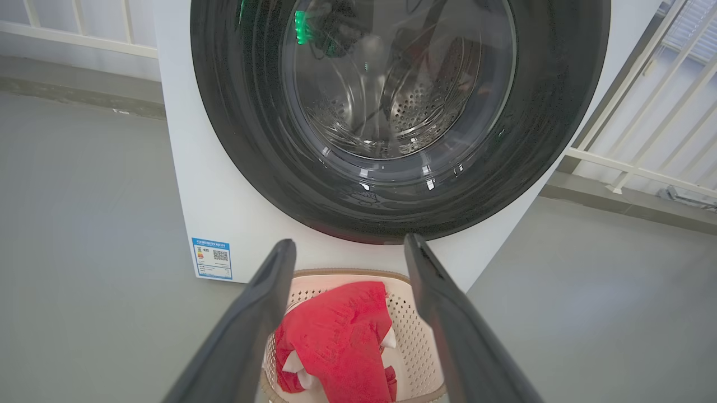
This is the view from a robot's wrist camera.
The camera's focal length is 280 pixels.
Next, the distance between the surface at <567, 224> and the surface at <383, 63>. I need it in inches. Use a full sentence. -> The vector from the surface at <567, 224> to the surface at <383, 63> has a length of 45.5 in.
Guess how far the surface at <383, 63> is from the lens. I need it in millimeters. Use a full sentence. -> The surface at <383, 63> has a depth from the camera of 351 mm.
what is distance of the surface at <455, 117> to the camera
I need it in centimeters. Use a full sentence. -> From where the picture was taken, the surface at <455, 117> is about 39.1 cm away.
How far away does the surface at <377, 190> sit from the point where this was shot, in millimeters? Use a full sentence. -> The camera is separated from the surface at <377, 190> by 414 mm.
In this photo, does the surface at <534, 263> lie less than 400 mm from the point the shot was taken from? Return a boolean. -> False
